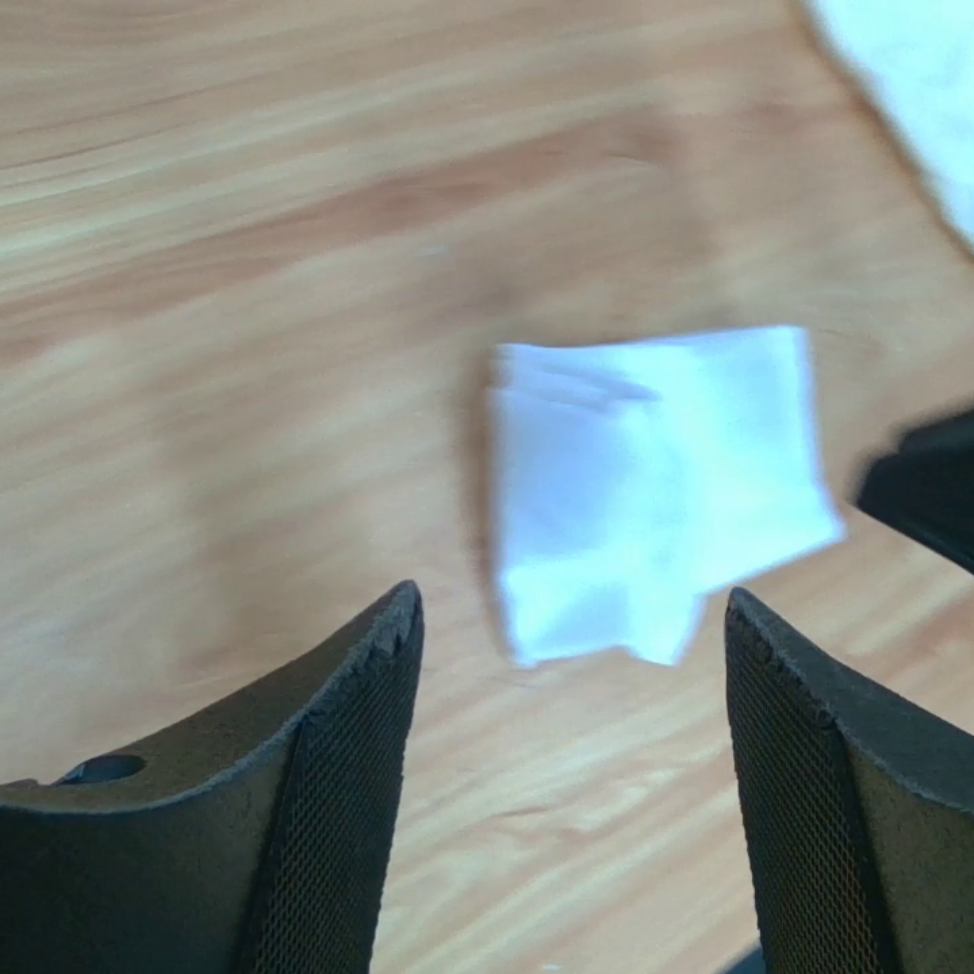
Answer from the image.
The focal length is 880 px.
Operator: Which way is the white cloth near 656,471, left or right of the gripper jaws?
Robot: The white cloth near 656,471? right.
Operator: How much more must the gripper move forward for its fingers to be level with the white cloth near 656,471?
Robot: 10.2 cm or so.
